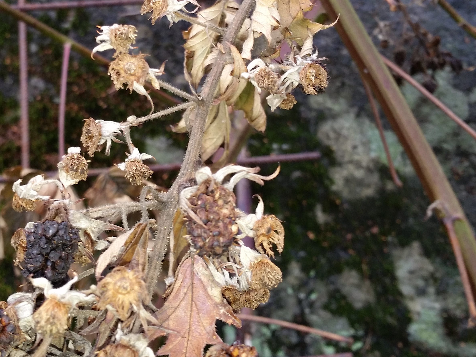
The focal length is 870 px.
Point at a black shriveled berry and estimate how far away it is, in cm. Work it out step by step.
Position in the image: (49, 251)
Edges: (41, 277), (59, 223)
Size in the image = √((59 - 41)² + (277 - 223)²) = 57 px
Physical size ≈ 1.2 cm
Depth = focal length · physical size / size in the image = 870 · 1.2 / 57 = 18.3 cm
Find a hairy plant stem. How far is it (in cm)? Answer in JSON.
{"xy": [198, 134], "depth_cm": 20.2}
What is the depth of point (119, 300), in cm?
17.0
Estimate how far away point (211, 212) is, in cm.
17.5
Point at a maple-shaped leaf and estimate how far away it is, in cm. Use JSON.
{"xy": [192, 322], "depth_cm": 18.4}
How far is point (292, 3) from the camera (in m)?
0.215
